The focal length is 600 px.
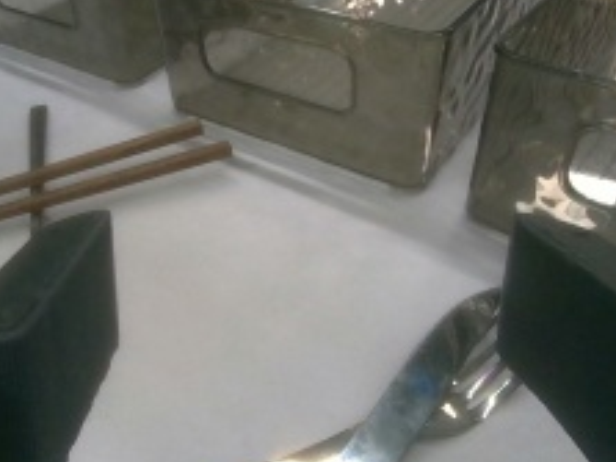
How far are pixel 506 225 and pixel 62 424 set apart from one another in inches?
8.23

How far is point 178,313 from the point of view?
0.226 metres

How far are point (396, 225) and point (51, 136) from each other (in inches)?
7.54

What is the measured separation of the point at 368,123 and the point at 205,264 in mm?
91

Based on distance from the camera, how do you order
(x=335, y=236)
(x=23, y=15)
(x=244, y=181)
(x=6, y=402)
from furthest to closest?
(x=23, y=15) → (x=244, y=181) → (x=335, y=236) → (x=6, y=402)

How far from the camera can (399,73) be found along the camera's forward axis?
0.236 meters

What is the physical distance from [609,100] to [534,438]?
0.348ft

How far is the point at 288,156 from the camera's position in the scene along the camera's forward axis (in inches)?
11.69

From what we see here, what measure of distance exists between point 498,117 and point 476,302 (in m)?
0.067

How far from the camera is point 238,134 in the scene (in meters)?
0.310

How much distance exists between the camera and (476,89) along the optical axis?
11.24 inches

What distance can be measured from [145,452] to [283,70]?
0.192 meters

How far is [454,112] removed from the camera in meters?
0.267

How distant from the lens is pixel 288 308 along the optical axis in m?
0.228

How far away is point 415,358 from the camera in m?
0.198

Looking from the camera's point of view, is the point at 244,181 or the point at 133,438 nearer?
the point at 133,438

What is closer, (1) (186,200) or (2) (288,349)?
(2) (288,349)

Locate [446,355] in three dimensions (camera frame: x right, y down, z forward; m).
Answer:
(0.044, 0.040, 0.200)

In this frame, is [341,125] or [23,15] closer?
[341,125]

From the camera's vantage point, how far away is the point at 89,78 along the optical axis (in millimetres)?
360

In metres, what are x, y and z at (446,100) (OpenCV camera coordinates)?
(0.056, -0.054, 0.250)

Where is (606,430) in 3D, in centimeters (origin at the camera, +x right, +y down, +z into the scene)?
(3.8, 2.5, 8.2)

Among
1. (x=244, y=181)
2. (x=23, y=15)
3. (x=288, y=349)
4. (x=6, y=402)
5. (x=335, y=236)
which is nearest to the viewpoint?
(x=6, y=402)
